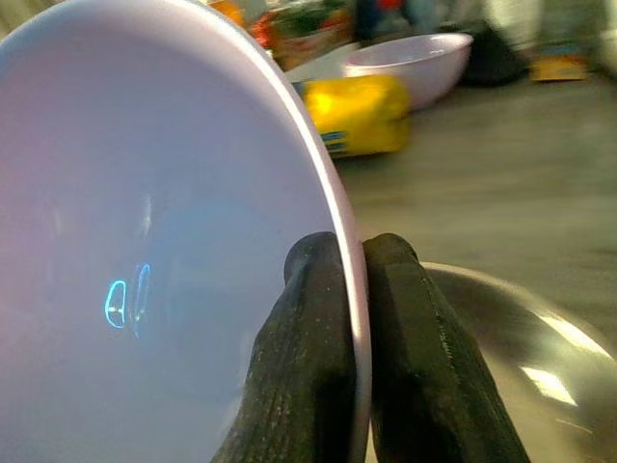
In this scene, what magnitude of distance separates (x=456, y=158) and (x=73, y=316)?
306 millimetres

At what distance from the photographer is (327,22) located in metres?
0.49

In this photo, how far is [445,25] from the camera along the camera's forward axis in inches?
19.17

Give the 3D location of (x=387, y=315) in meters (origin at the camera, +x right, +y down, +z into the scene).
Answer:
(0.013, 0.014, 0.064)

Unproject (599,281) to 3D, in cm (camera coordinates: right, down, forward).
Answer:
(14.7, 2.8, 19.8)

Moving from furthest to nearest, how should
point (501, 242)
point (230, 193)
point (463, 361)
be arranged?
point (501, 242), point (230, 193), point (463, 361)

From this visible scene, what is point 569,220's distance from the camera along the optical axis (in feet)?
0.80

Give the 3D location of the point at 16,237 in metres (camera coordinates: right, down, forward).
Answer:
(-0.102, 0.004, 0.135)

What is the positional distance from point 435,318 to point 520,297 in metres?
0.14

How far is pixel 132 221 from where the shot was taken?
0.14 metres

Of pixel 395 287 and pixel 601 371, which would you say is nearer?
pixel 395 287

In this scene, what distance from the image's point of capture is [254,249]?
0.12 m

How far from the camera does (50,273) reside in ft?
0.46

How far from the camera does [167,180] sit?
5.24 inches

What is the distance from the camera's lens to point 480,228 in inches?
10.05

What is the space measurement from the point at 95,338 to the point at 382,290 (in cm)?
11.8

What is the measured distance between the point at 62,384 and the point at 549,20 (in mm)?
595

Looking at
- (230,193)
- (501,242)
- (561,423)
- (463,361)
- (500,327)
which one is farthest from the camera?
(501,242)

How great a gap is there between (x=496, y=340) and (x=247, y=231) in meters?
0.12

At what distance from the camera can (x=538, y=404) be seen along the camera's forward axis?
151mm

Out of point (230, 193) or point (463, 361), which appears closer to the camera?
point (463, 361)

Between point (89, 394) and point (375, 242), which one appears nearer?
point (375, 242)

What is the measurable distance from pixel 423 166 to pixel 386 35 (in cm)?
26.4
